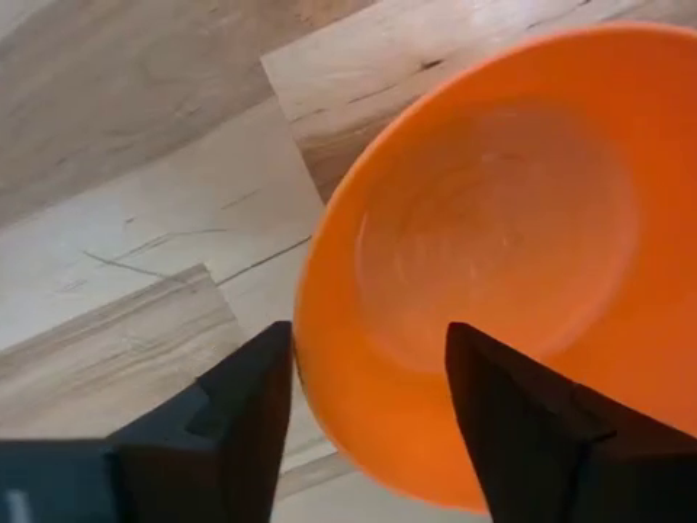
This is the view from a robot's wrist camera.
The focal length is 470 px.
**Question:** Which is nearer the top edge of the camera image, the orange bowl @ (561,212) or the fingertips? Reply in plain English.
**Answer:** The orange bowl @ (561,212) is closer to the top edge than the fingertips.

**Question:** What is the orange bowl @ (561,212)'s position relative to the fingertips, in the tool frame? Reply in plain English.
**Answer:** Move the gripper 5.6 centimetres to the right, 2.3 centimetres up and 3.8 centimetres forward.

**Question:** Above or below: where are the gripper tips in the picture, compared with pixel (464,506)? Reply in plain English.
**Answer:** In the picture, the gripper tips are above pixel (464,506).

